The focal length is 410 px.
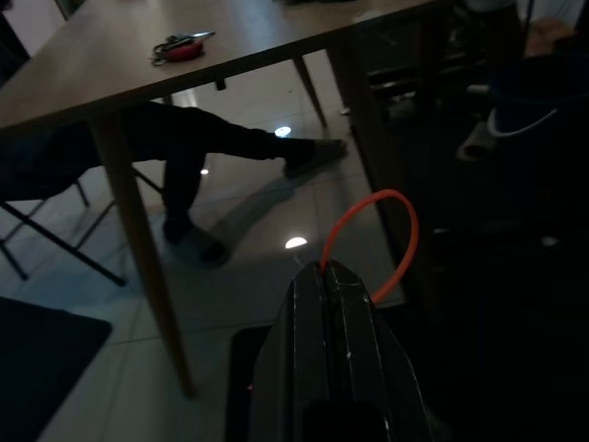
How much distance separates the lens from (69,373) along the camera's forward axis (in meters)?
0.990

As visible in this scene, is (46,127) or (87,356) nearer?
(46,127)

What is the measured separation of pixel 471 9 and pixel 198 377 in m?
1.175

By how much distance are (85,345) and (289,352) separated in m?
1.150

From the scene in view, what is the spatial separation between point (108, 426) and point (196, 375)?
0.210 metres

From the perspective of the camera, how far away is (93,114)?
1.575 ft

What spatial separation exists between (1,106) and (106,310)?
2.366 feet

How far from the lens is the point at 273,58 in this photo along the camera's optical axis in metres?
0.475

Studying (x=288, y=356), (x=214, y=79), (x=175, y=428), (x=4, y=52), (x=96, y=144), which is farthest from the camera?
(x=4, y=52)

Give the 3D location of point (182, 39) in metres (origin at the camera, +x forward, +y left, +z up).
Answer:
(0.535, 0.146, 0.238)

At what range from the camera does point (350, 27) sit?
470 millimetres

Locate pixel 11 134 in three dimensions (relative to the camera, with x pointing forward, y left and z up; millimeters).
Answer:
(477, 334, 102)

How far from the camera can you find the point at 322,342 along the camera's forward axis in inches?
2.93

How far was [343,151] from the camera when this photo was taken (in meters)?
1.450

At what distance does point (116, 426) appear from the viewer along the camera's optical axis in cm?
87.4

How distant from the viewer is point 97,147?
62.1 cm

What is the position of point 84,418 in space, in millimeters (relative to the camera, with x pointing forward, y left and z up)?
(900, 470, -442)

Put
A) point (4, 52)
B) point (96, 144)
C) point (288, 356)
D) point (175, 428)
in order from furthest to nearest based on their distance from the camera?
point (4, 52), point (175, 428), point (96, 144), point (288, 356)

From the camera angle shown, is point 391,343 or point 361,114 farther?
point 361,114

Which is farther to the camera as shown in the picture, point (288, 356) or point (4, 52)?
point (4, 52)

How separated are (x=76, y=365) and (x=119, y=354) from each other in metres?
0.110

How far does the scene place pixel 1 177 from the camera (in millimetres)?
986

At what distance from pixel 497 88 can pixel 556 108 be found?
215 mm
